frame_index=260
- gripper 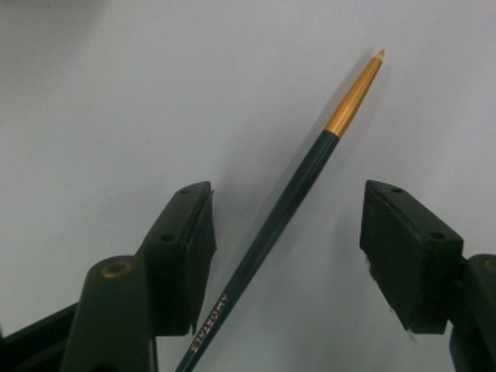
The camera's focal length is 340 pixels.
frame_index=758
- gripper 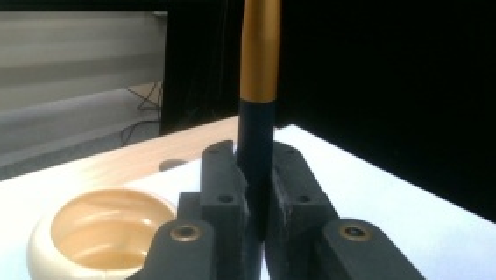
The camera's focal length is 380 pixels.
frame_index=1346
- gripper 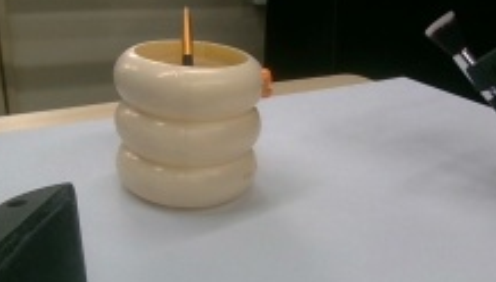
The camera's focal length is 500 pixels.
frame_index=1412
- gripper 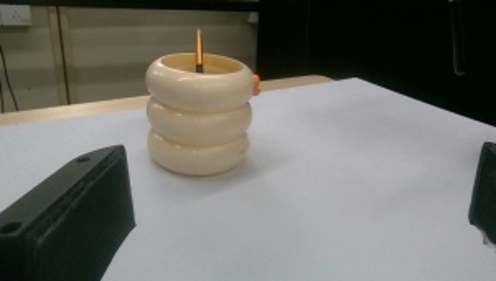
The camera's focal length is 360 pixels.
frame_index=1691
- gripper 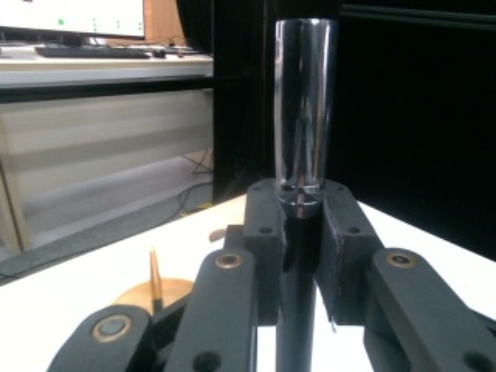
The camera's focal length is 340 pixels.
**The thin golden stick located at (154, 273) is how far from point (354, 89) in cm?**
approx. 117.5 cm

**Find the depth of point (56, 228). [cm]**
approx. 153.5 cm

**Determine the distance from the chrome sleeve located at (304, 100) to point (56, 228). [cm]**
approx. 170.7 cm

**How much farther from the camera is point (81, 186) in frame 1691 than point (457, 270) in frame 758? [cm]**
136.6 cm

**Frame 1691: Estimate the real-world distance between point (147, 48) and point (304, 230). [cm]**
approx. 190.0 cm

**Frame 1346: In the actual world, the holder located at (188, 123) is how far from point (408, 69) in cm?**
approx. 129.4 cm

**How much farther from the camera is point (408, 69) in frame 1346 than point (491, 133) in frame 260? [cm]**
134.5 cm

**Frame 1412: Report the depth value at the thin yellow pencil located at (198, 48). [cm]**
approx. 36.7 cm

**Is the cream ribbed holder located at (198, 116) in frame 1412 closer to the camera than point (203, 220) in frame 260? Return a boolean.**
false

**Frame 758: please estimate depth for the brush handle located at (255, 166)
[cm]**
approx. 9.3 cm

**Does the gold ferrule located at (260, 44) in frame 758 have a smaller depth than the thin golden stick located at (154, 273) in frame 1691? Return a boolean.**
true

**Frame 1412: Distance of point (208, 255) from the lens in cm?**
approx. 25.6 cm

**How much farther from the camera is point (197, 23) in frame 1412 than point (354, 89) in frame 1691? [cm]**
47.9 cm

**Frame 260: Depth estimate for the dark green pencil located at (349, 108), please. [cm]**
approx. 12.6 cm

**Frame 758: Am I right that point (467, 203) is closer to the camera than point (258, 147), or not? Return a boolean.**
false

